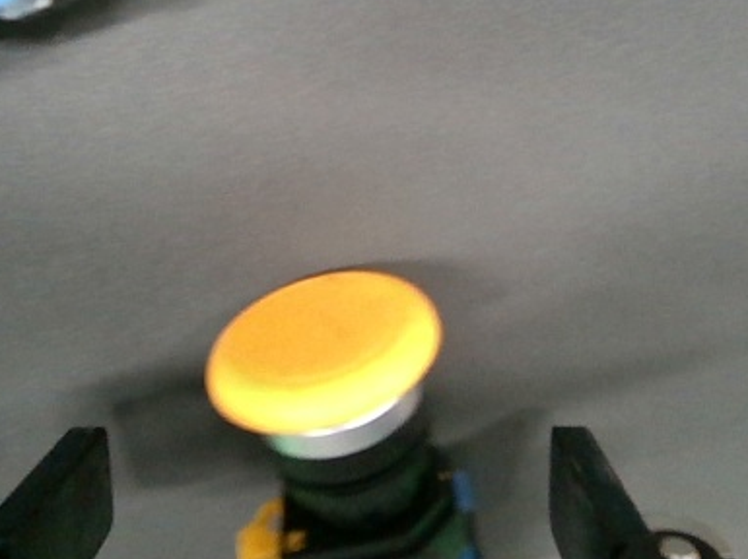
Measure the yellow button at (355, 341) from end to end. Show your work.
Actual size ≈ 4.0 cm
Edges: (208, 391), (436, 315)
Apparent size = √((436 - 208)² + (391 - 315)²) = 240 px
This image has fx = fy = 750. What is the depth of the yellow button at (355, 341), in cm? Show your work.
Distance = focal length × actual size / apparent size = 750 × 4.0 / 240 = 12.5 cm
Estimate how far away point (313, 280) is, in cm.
13.9
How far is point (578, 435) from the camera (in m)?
0.14
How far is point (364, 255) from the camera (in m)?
0.14
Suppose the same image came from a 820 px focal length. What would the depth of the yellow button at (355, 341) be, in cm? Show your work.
Distance = focal length × actual size / apparent size = 820 × 4.0 / 240 = 13.7 cm
